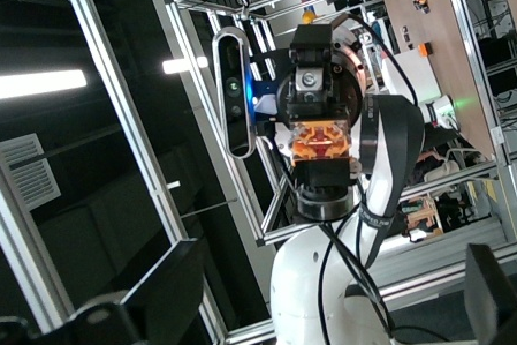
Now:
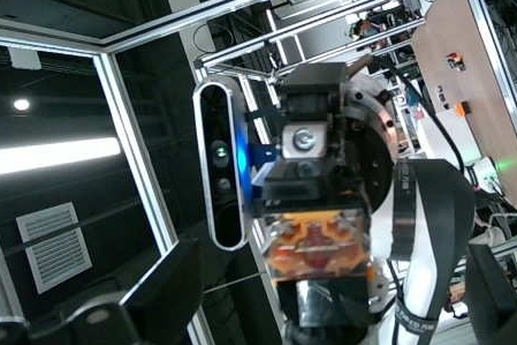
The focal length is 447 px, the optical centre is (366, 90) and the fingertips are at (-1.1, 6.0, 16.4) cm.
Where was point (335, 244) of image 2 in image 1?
[330, 140]
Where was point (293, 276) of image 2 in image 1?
[306, 158]
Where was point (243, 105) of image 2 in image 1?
[248, 51]
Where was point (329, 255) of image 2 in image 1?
[327, 146]
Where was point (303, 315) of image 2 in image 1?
[311, 180]
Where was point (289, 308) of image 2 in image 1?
[303, 176]
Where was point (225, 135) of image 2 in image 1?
[236, 74]
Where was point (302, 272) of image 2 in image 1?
[311, 156]
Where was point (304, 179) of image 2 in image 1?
[312, 103]
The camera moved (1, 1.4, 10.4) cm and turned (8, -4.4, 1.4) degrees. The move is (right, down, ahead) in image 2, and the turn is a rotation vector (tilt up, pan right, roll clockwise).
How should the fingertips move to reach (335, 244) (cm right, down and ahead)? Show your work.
Match in image 1: (330, 140)
Lens distortion: small
Corrected for the turn = (330, 140) rotated by (-8, 4.4, -1.4) degrees = (366, 205)
Parallax in y = 205 − 244 = -39 px
Pixels from centre = 205 − 90 = 115 px
Depth = (focal length × move down − pixels from centre × move ahead) / parallax = (447 × 1.4 − 115 × 10.4) / (-39) = (625.8 − 1196) / (-39) = -570.2 / (-39) = 14.6 cm
Right of the camera = (x − centre x) × depth / focal length = (335 − 366) × 14.6 / 447 = -1.0 cm
Down from the camera = (y − centre y) × depth / focal length = (244 − 90) × 14.6 / 447 = 5.0 cm
From the fingertips = (right, down, depth) − fingertips = (-1.0, 5.0, 14.6) − (-1.1, 6.0, 16.4) = (0.1, -1.0, -1.8) cm
Between the fingers? maybe
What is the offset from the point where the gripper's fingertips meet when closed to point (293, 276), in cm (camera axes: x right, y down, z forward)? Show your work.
Match in image 1: (306, 158)
Lens distortion: small
Corrected for the turn = (306, 158) rotated by (-8, 4.4, -1.4) degrees = (342, 224)
Parallax in y = 224 − 276 = -52 px
Pixels from centre = 224 − 90 = 134 px
Depth = (focal length × move down − pixels from centre × move ahead) / parallax = (447 × 1.4 − 134 × 10.4) / (-52) = (625.8 − 1393.6) / (-52) = -767.8 / (-52) = 14.8 cm
Right of the camera = (x − centre x) × depth / focal length = (293 − 366) × 14.8 / 447 = -2.4 cm
Down from the camera = (y − centre y) × depth / focal length = (276 − 90) × 14.8 / 447 = 6.2 cm
From the fingertips = (right, down, depth) − fingertips = (-2.4, 6.2, 14.8) − (-1.1, 6.0, 16.4) = (-1.3, 0.2, -1.6) cm
Between the fingers? yes
